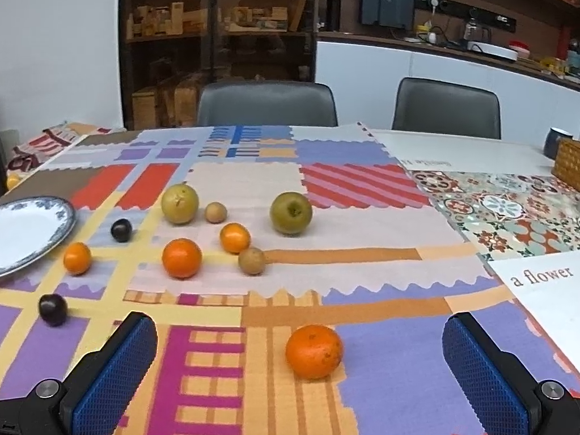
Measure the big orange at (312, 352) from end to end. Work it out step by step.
Actual size ≈ 4.0 cm
Edge pixels: (284, 355), (343, 349)
Size in pixels = √((343 − 284)² + (355 − 349)²) = 59 px
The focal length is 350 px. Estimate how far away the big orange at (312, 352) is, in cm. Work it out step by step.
Depth = focal length × actual size / size in pixels = 350 × 4.0 / 59 = 23.7 cm
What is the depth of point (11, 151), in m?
1.593
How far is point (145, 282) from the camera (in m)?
0.313
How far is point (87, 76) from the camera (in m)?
1.498
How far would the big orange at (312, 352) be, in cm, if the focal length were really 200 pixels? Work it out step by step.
Depth = focal length × actual size / size in pixels = 200 × 4.0 / 59 = 13.6 cm
